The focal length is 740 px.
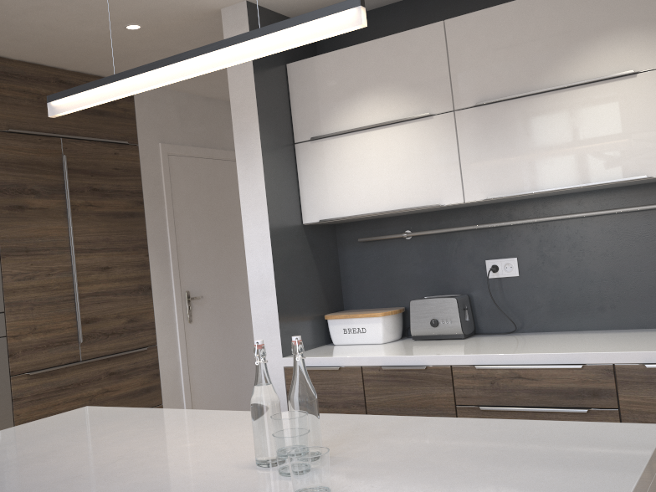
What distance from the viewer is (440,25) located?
10.5 ft

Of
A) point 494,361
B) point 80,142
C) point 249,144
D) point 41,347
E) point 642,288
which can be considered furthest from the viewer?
point 80,142

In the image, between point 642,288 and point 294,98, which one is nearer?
point 642,288

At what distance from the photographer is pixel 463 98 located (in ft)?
10.4

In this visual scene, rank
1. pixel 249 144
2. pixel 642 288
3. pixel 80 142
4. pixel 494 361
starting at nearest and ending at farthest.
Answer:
pixel 494 361 → pixel 642 288 → pixel 249 144 → pixel 80 142

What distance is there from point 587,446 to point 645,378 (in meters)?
1.21

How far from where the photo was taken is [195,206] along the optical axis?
16.4 ft

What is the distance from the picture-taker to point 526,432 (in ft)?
5.51

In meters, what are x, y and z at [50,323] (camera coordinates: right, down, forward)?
(-1.48, 0.41, 3.90)

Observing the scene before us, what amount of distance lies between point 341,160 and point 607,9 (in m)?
1.28

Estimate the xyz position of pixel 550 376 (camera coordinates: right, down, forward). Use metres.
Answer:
(0.81, 0.48, 2.76)

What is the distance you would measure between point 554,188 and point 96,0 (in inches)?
82.5

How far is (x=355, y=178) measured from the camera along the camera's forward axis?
11.3 ft

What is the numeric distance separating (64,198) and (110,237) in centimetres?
39

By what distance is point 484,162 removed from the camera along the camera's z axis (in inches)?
124

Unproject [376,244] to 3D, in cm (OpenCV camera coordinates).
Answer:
(25, -1, 377)

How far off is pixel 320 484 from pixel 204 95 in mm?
4194

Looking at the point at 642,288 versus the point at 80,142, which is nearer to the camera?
the point at 642,288

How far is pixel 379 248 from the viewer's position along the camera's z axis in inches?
148

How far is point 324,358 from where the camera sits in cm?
325

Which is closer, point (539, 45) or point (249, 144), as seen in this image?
point (539, 45)

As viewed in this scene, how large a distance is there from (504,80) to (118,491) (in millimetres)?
2280

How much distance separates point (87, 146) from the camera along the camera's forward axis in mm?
4227
